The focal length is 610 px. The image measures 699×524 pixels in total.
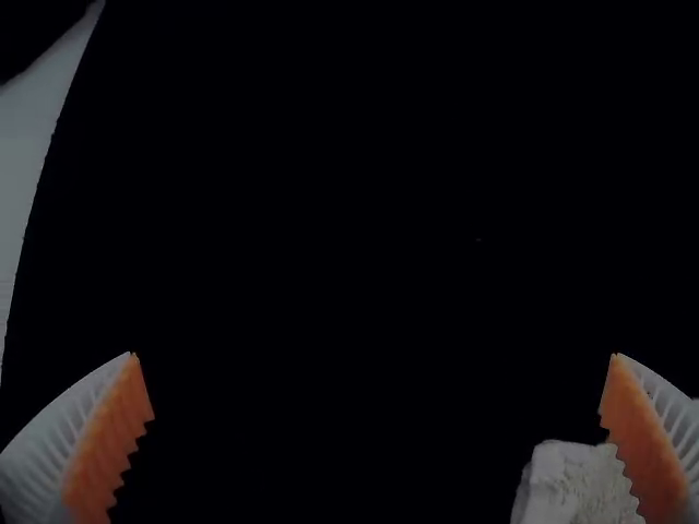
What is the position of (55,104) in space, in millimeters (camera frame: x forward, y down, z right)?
(528, -180, -348)

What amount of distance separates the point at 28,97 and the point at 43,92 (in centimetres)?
2.7

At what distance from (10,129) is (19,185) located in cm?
12.8

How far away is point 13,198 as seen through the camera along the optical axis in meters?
0.454

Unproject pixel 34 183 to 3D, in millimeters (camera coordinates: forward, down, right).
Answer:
(456, -81, -316)

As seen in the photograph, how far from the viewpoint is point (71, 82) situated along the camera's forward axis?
0.512 meters

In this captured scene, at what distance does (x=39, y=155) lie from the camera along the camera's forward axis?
47.9cm

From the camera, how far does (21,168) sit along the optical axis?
47.6 cm

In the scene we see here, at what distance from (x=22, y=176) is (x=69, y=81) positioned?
0.477ft

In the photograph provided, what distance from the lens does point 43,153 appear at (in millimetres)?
481

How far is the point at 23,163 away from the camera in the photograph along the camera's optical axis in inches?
18.92

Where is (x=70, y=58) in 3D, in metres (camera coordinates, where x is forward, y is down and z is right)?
(0.583, -0.257, -0.372)

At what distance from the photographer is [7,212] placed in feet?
1.459

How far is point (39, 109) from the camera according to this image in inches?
20.94

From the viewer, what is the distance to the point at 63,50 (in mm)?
601
